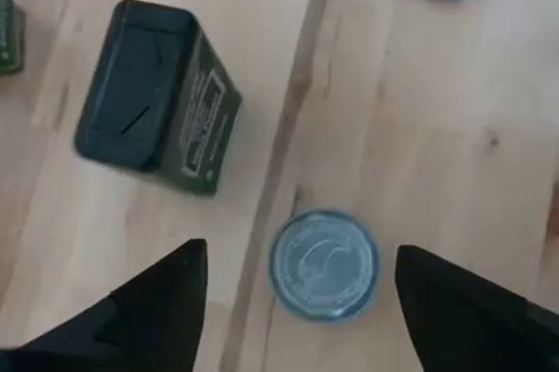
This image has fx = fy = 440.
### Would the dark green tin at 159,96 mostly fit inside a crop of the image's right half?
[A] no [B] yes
[A] no

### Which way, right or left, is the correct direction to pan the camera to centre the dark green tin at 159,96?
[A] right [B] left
[B] left

